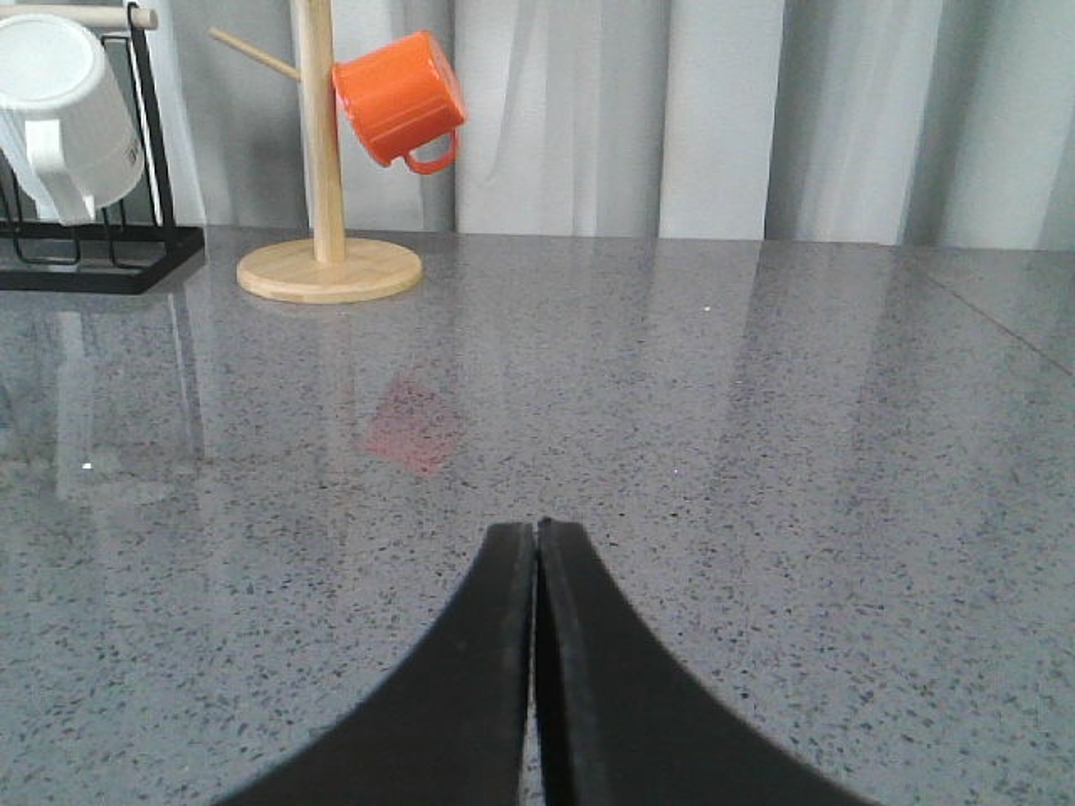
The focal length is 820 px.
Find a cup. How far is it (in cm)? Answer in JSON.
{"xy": [400, 96], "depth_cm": 54.4}
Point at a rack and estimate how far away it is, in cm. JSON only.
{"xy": [118, 252], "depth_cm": 61.5}
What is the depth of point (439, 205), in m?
0.741
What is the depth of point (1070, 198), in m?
0.726
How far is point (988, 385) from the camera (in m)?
0.474
